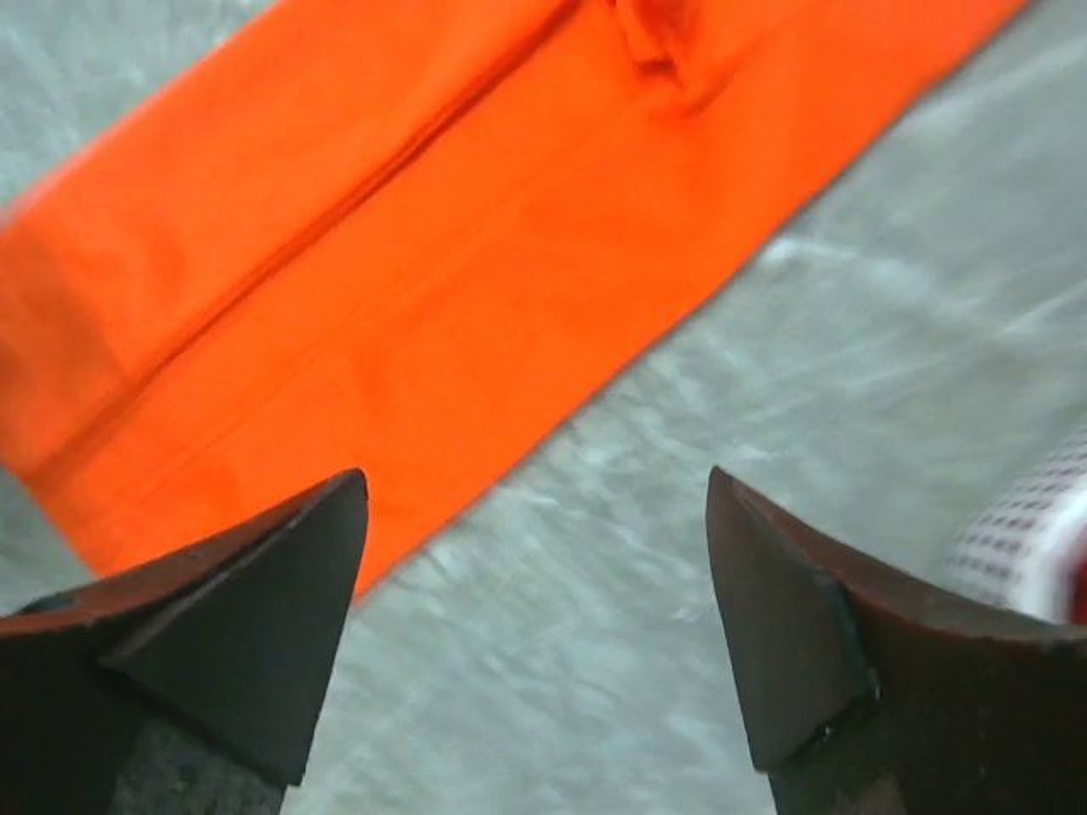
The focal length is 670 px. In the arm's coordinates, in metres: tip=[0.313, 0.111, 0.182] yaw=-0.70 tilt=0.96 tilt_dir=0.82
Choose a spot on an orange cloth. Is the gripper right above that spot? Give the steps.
Orange cloth: at (379, 241)
Going straight down, the gripper lands at: (522, 473)
Gap right in the image ~ -0.069 m
Gap up in the image ~ 0.110 m
Image right, in the arm's axes = (cos(yaw), sin(yaw)) = (cos(-0.70), sin(-0.70)) = (0.765, -0.644)
Image up, in the arm's axes = (-sin(yaw), cos(yaw)) = (0.644, 0.765)
Move = gap right * image right + gap up * image up = -0.069 * (0.765, -0.644) + 0.110 * (0.644, 0.765) = (0.018, 0.129) m
Goal = tip + move = (0.313, 0.111) + (0.018, 0.129) = (0.331, 0.240) m
Length of the move = sqrt(0.018**2 + 0.129**2) = 0.130 m
Lined up (within 0.02 m)? 0.130 >= 0.02, so no
